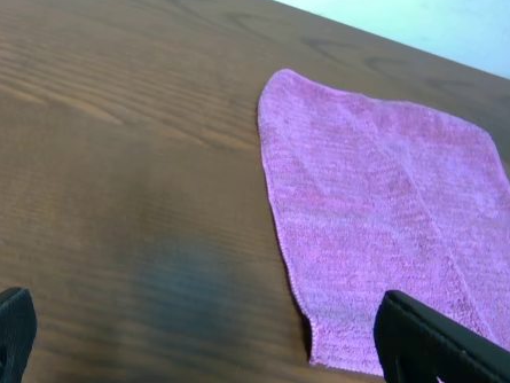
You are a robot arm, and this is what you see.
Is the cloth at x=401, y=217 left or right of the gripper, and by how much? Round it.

Looks like 17 centimeters right.

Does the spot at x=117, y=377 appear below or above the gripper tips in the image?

In the image, the spot at x=117, y=377 is below the gripper tips.

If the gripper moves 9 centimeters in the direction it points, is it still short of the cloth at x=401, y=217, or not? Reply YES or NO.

YES

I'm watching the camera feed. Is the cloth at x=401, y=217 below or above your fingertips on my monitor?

The cloth at x=401, y=217 appears above the fingertips in the photo.

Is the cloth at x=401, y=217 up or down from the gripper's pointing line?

Move the gripper down.

